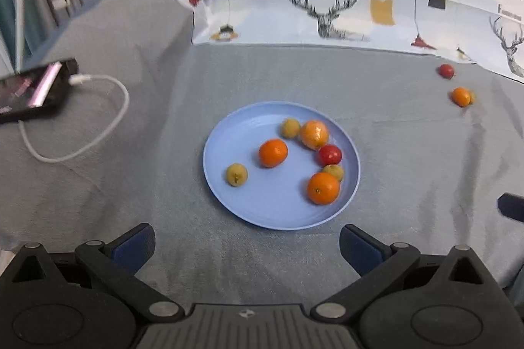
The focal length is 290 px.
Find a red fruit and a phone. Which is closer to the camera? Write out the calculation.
Red fruit: at (330, 155), depth ~ 35.0 cm
Phone: at (16, 92), depth ~ 21.7 cm
Comparison: 21.7 < 35.0
Closer to the camera: phone
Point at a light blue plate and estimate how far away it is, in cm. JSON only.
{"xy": [241, 208], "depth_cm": 32.4}
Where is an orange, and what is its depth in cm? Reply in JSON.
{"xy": [461, 96], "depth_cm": 43.5}
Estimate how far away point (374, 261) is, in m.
0.100
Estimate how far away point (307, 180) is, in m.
0.350
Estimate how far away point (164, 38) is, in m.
0.388
